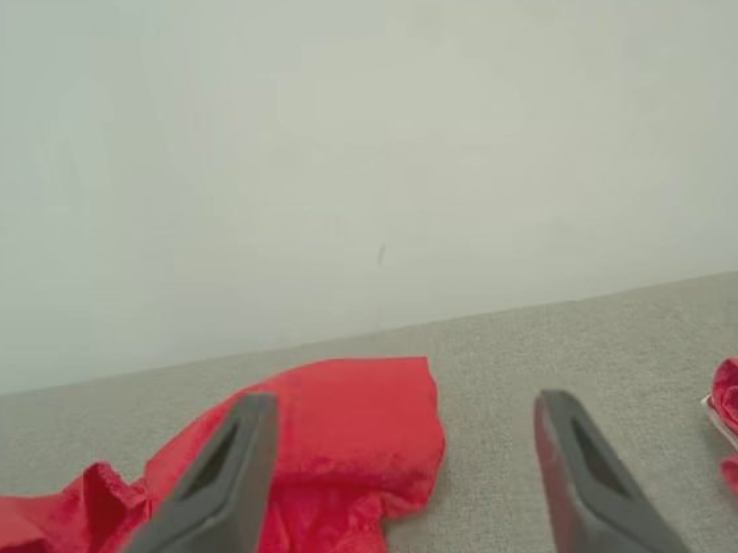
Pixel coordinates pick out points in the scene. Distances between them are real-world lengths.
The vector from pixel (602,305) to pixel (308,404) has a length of 26 cm.
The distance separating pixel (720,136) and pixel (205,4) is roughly 45 cm.
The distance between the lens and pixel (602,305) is 46 cm.
